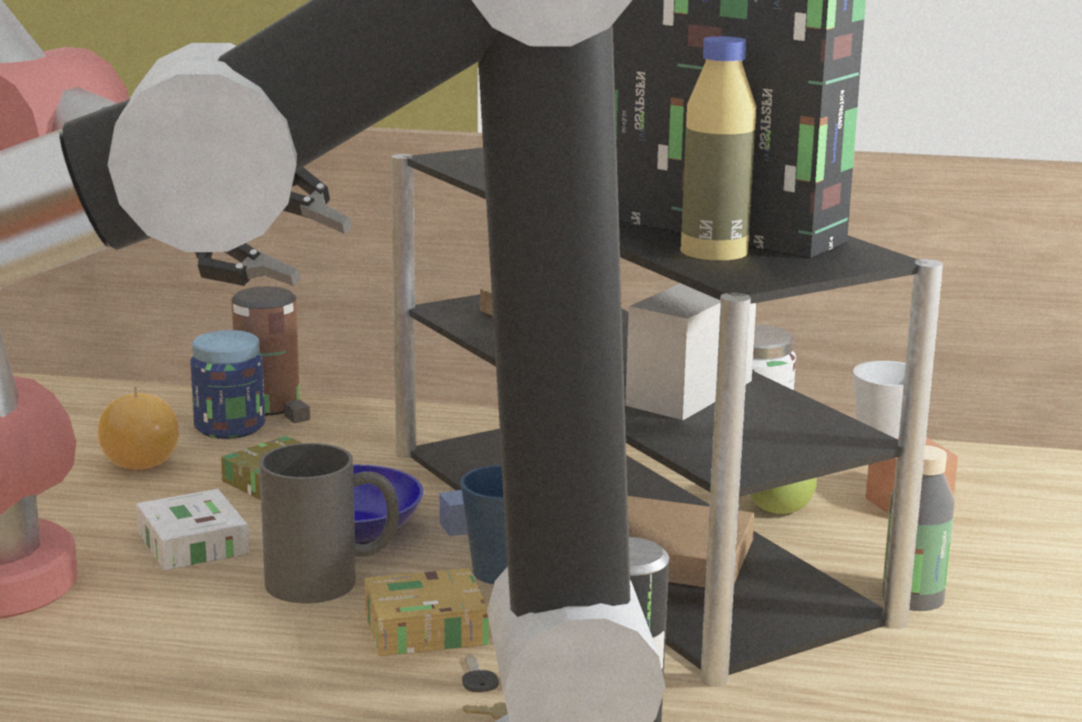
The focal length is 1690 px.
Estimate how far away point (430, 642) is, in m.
1.282
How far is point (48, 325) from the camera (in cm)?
213.8
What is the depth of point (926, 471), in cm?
132.9
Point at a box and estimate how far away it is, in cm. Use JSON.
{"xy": [425, 611], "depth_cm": 127.7}
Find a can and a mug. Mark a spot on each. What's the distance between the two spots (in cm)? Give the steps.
Can: at (274, 338), depth ≈ 171.6 cm
Mug: at (314, 521), depth ≈ 133.3 cm
Gap in the image plane ≈ 17.5 cm
Depth gap = 171.6 − 133.3 = 38.3 cm
Total distance = √(gap in the image plane² + depth gap²) = √(17.5² + 38.3²) = 42.1 cm
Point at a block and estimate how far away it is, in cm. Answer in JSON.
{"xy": [675, 352], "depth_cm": 131.9}
